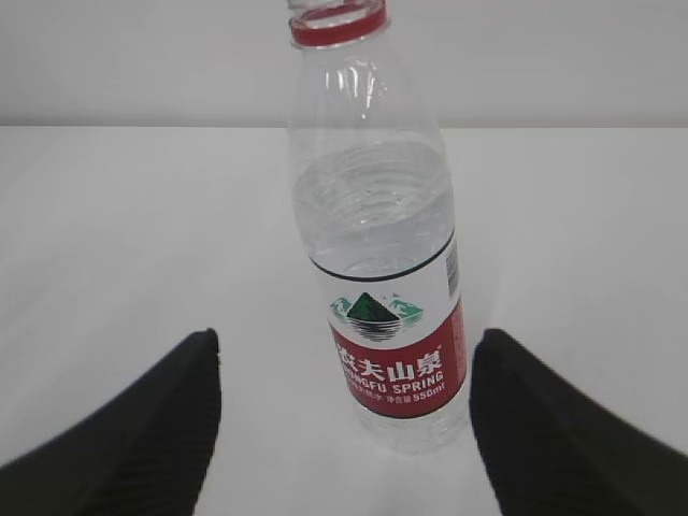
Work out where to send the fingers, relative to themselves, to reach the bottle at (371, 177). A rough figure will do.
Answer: right: 1cm, up: 1cm, forward: 9cm
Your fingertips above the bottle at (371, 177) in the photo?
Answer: no
